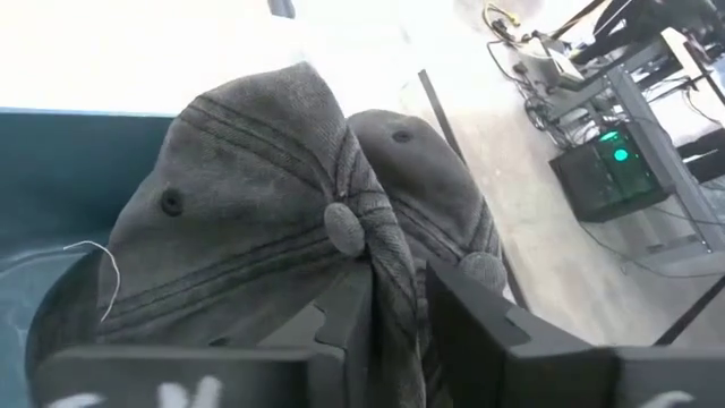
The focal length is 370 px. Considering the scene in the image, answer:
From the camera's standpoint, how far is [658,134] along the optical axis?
2.175 meters

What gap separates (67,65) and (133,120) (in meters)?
0.178

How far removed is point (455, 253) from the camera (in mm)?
130

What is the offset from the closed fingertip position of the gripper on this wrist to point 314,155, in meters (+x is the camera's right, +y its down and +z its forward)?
(-0.026, -0.034, 0.004)

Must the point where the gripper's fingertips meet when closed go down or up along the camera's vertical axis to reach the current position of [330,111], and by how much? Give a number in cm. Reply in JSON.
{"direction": "up", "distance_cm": 4.8}

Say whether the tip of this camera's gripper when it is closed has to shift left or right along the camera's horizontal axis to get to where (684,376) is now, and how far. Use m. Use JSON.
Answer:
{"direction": "right", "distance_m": 0.021}

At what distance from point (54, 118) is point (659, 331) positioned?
3135mm

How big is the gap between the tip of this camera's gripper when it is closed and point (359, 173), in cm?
3.0

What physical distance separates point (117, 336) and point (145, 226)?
0.044 meters

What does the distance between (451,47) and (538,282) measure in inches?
61.78

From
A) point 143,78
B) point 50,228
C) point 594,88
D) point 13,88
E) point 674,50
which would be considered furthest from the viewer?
point 594,88

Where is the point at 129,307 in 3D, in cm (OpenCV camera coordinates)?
(-8.7, 3.8, 13.6)

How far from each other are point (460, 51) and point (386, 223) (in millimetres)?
2653

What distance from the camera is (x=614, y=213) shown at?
2335mm

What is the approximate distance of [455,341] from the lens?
0.080 metres

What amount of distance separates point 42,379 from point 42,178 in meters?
0.184

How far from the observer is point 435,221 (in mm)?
139

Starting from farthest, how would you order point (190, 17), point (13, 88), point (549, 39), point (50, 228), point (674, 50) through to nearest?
1. point (549, 39)
2. point (674, 50)
3. point (190, 17)
4. point (13, 88)
5. point (50, 228)

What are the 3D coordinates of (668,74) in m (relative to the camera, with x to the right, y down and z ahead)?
(1.924, -0.832, 2.303)

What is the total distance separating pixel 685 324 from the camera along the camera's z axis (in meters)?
2.561

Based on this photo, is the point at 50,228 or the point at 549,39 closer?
the point at 50,228

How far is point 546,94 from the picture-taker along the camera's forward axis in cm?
285.7

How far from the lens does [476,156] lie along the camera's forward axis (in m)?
2.079

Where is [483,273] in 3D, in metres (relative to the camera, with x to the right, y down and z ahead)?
(0.039, 0.023, 0.122)

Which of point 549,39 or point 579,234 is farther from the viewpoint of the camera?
point 549,39

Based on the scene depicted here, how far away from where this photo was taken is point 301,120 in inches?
4.50

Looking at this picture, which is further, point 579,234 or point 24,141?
point 579,234
